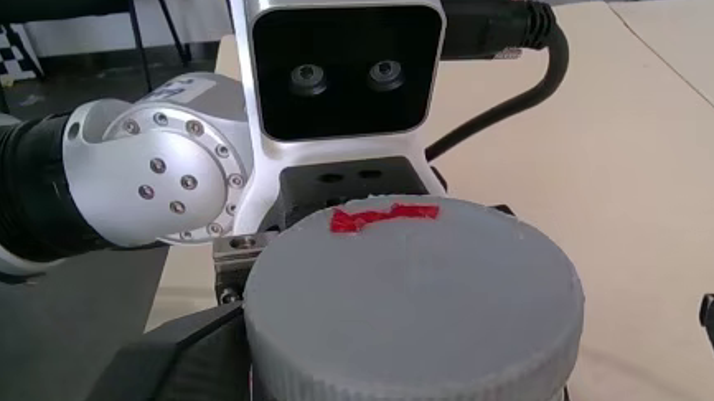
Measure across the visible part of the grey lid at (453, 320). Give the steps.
Physical size ≈ 4.5 cm
Edge pixels: (248, 320), (581, 320)
Size in pixels = 581 - 248 = 333 px
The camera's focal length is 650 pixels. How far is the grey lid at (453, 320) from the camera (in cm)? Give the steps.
Distance from the camera = focal length · physical size / size in pixels = 650 · 4.5 / 333 = 8.8 cm
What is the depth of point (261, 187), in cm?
17.1
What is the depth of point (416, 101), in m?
0.159
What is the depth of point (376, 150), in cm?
17.2
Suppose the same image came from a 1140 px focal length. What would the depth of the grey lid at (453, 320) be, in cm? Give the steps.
Distance from the camera = focal length · physical size / size in pixels = 1140 · 4.5 / 333 = 15.4 cm
